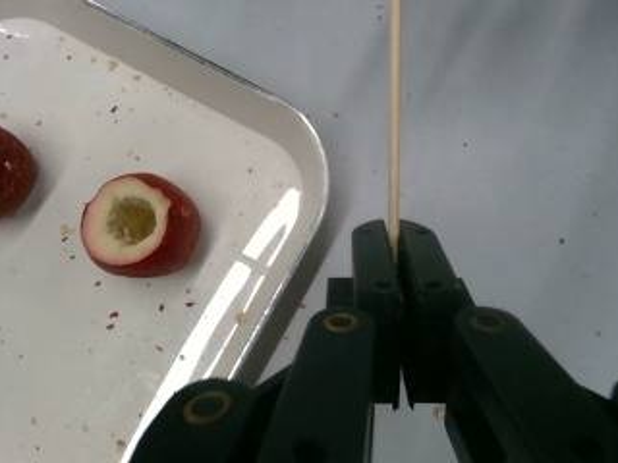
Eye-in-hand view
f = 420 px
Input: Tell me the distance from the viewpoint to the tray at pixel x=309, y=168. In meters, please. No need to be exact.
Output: 0.13 meters
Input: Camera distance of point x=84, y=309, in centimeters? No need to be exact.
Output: 14 centimeters
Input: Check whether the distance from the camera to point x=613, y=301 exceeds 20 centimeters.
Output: No
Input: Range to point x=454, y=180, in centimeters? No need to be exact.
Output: 14 centimeters
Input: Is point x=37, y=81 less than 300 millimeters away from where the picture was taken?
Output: Yes
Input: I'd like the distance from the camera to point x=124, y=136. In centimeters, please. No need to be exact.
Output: 15 centimeters
